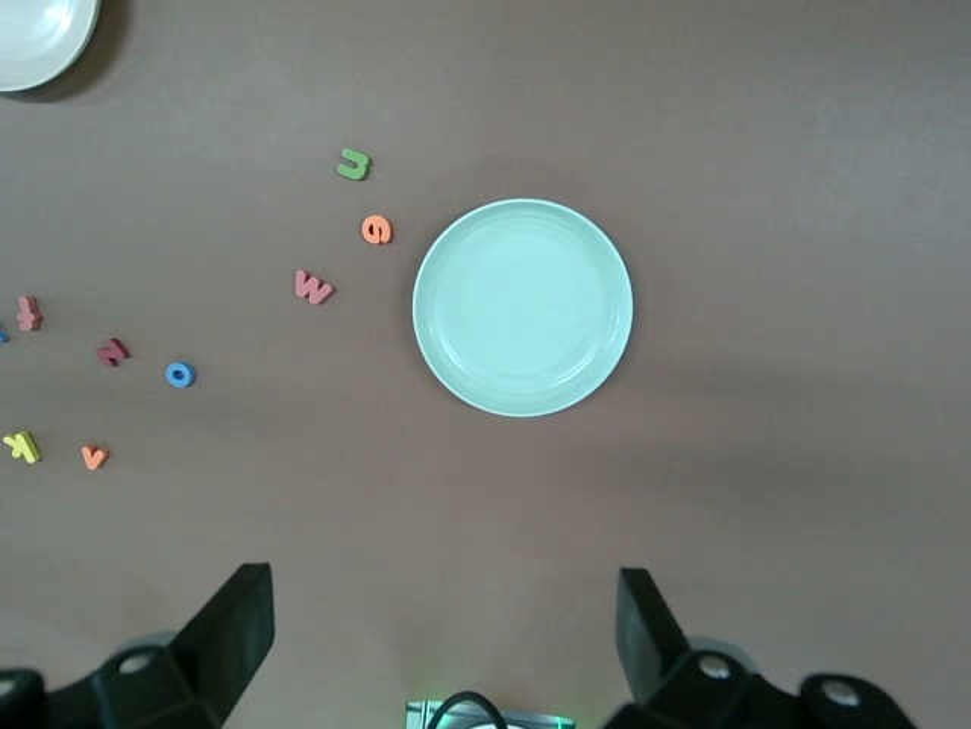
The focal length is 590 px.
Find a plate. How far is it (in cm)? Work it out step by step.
Position in the image: (524, 299)
Edge pixels: (413, 308), (631, 308)
Size in the image = 631 - 413 = 218 px
Actual size ≈ 19.8 cm
Depth = focal length · actual size / size in the image = 590 · 19.8 / 218 = 53.6 cm
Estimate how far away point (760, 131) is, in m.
0.506
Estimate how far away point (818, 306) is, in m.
0.541
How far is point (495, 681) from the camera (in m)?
0.660
